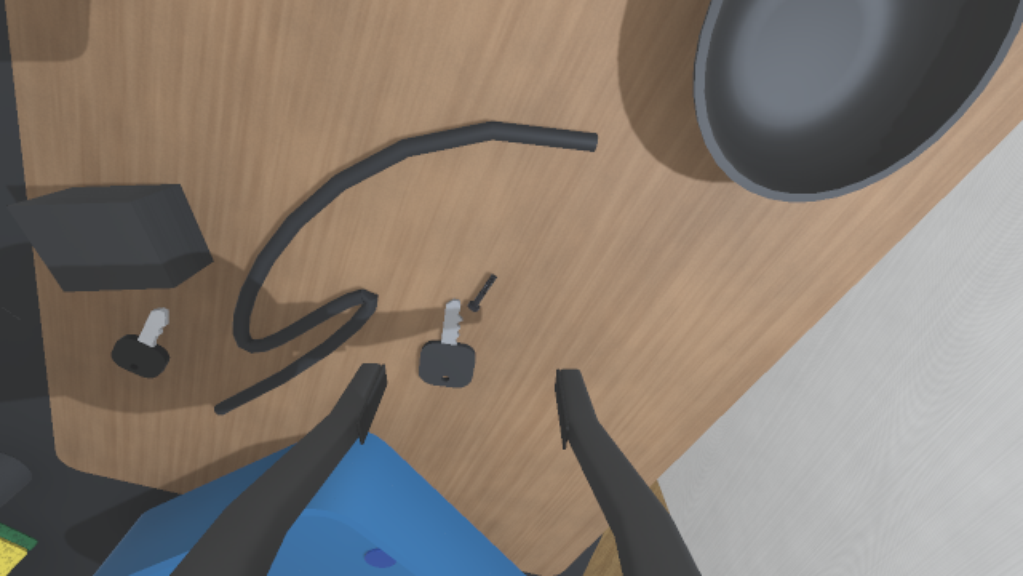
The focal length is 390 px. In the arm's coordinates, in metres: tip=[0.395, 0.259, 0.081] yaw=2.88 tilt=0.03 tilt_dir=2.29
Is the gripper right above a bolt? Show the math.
Bolt: pixel (481, 293)
Spot straight below the gripper: (477, 309)
Gap right in the picture ≈ 0.002 m
Gap up in the picture ≈ 0.008 m
Picture right, in the arm's axes = (cos(yaw), sin(yaw)) = (cos(2.88), sin(2.88)) = (-0.966, 0.259)
Picture up, in the arm's axes = (-sin(yaw), cos(yaw)) = (-0.259, -0.966)
Move = gap right × picture right + gap up × picture up = 0.002 × (-0.966, 0.259) + 0.008 × (-0.259, -0.966) = (-0.004, -0.007) m
Goal = tip + move = (0.395, 0.259) + (-0.004, -0.007) = (0.391, 0.252) m
Length of the move = √((-0.004)² + (-0.007)²) = 0.008 m
Lined up (within 0.02 m)? 0.008 < 0.02, so yes
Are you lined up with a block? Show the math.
Block: pixel (115, 237)
Spot straight below the gripper: (477, 309)
Gap right in the picture ≈ -0.129 m
Gap up in the picture ≈ 0.040 m
Picture right, in the arm's axes = (cos(yaw), sin(yaw)) = (cos(2.88), sin(2.88)) = (-0.966, 0.259)
Picture up, in the arm's axes = (-sin(yaw), cos(yaw)) = (-0.259, -0.966)
Move = gap right × picture right + gap up × picture up = -0.129 × (-0.966, 0.259) + 0.040 × (-0.259, -0.966) = (0.114, -0.072) m
Goal = tip + move = (0.395, 0.259) + (0.114, -0.072) = (0.509, 0.187) m
Length of the move = √(0.114² + (-0.072)²) = 0.135 m
Lined up (within 0.02 m)? 0.135 ≥ 0.02, so no
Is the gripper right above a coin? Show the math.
Coin: pixel (379, 559)
Spot straight below the gripper: (477, 309)
Gap right in the picture ≈ -0.071 m
Gap up in the picture ≈ -0.215 m
Picture right, in the arm's axes = (cos(yaw), sin(yaw)) = (cos(2.88), sin(2.88)) = (-0.966, 0.259)
Picture up, in the arm's axes = (-sin(yaw), cos(yaw)) = (-0.259, -0.966)
Move = gap right × picture right + gap up × picture up = -0.071 × (-0.966, 0.259) + (-0.215) × (-0.259, -0.966) = (0.124, 0.189) m
Goal = tip + move = (0.395, 0.259) + (0.124, 0.189) = (0.519, 0.448) m
Length of the move = √(0.124² + 0.189²) = 0.226 m
Lined up (within 0.02 m)? 0.226 ≥ 0.02, so no
